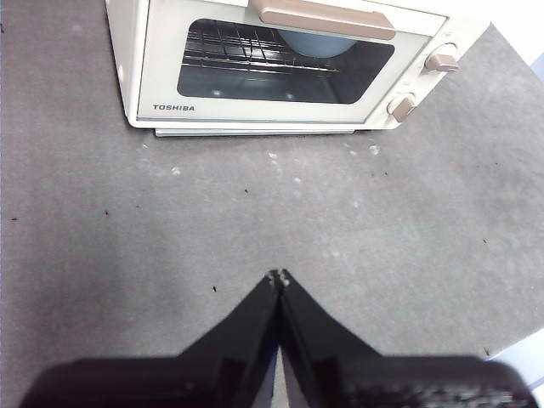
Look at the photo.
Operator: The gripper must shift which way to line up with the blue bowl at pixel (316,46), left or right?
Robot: right
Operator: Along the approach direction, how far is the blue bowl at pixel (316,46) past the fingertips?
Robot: 31.4 cm
